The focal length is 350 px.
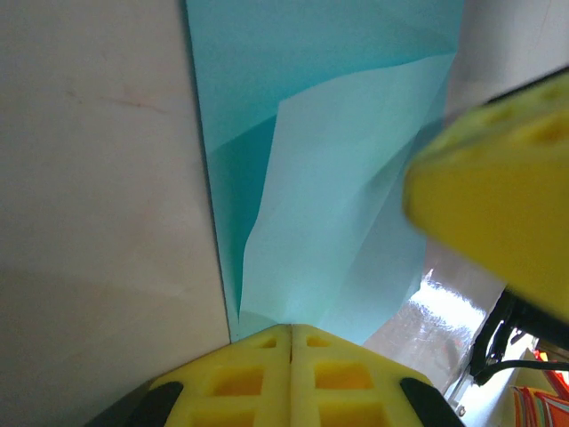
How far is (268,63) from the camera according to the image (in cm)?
6.6

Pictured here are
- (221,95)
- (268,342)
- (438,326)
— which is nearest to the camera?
(221,95)

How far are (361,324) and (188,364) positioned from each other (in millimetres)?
73

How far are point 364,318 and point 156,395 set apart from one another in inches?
3.29

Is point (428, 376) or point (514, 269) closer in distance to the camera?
point (514, 269)

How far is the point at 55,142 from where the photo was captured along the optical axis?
1.77 inches

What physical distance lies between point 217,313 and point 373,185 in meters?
0.06

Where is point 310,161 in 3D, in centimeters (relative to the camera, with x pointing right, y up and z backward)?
(0.6, 1.2, -8.1)

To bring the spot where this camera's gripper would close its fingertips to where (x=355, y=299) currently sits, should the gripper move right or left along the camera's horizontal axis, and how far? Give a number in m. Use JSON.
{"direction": "right", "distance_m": 0.022}

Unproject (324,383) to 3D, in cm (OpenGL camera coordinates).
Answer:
(0.8, -3.6, -7.2)

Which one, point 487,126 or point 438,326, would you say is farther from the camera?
point 438,326

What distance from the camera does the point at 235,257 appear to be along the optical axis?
73mm

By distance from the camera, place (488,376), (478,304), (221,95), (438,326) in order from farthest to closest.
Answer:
(488,376) > (478,304) > (438,326) > (221,95)

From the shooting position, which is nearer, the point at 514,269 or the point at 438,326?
the point at 514,269

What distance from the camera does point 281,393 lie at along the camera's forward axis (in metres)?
0.06

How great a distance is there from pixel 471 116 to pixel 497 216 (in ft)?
0.12

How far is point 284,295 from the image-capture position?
0.09 metres

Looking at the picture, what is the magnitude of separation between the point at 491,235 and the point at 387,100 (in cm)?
4.6

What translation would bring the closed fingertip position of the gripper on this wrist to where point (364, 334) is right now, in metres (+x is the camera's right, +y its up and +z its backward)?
(0.028, -0.011, -0.037)

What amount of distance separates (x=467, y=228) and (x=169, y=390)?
0.217ft

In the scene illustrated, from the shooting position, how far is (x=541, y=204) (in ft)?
0.20

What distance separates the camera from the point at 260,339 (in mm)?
81

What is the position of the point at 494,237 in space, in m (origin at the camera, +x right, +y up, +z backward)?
(0.042, -0.005, -0.069)

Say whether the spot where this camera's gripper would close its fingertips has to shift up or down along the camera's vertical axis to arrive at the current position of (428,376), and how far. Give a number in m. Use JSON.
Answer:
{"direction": "down", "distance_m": 0.066}

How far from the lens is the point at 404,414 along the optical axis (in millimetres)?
54

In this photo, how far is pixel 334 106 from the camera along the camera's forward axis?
8.2 centimetres

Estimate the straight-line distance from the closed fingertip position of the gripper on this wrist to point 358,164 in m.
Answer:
0.05
